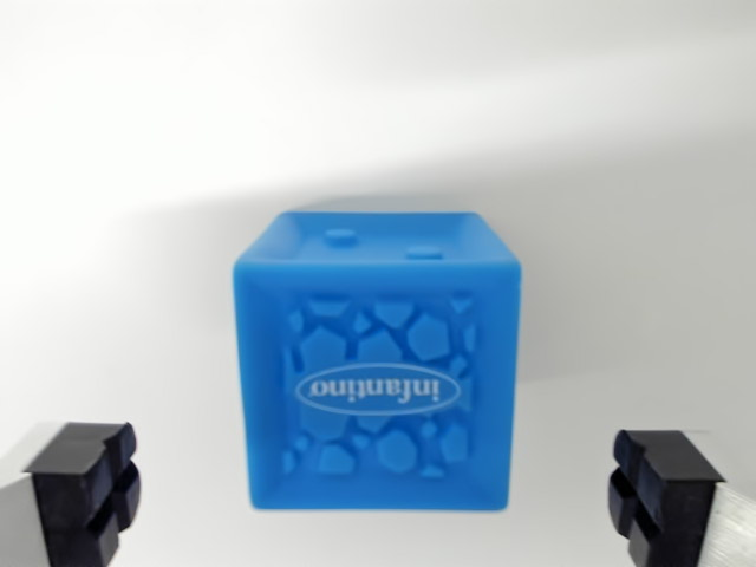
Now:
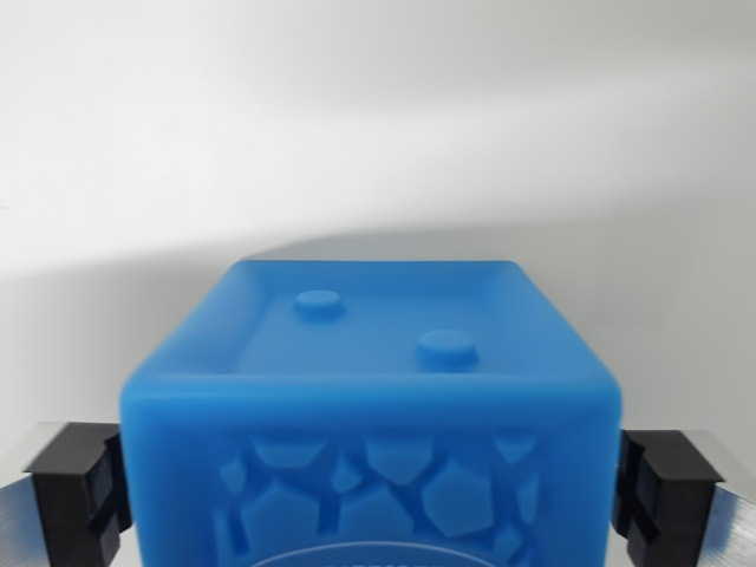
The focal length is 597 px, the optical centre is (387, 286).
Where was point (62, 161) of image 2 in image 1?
[161, 143]
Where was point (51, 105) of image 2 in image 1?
[156, 104]
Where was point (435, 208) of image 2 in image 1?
[419, 176]
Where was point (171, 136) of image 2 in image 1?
[238, 126]
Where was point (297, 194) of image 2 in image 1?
[323, 166]
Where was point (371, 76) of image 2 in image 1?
[375, 84]
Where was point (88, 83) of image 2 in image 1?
[182, 89]
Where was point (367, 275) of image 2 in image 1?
[372, 221]
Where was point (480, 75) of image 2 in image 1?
[448, 83]
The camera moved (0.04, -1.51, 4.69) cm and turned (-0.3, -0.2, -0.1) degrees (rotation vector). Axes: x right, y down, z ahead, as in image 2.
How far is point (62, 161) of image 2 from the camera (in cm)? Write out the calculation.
Same point in image 1: (161, 143)
Lens distortion: small
With the camera's turn undone = (161, 143) rotated by (0.3, 0.2, 0.1) degrees = (163, 139)
Disparity in x = 163 - 62 = 101 px
Pixels from centre = 163 - 387 = -224 px
Depth = (focal length * move right - pixels from centre * move ahead) / disparity = (597 * 0.04 - (-224) * 4.69) / 101 = (23.88 - (-1050.56)) / 101 = 1074.44 / 101 = 10.6 cm
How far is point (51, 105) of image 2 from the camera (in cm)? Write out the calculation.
Same point in image 1: (156, 104)
Lens distortion: small
With the camera's turn undone = (156, 104) rotated by (0.3, 0.2, 0.1) degrees = (158, 100)
Disparity in x = 158 - 51 = 107 px
Pixels from centre = 158 - 387 = -229 px
Depth = (focal length * move right - pixels from centre * move ahead) / disparity = (597 * 0.04 - (-229) * 4.69) / 107 = (23.88 - (-1074.01)) / 107 = 1097.89 / 107 = 10.3 cm
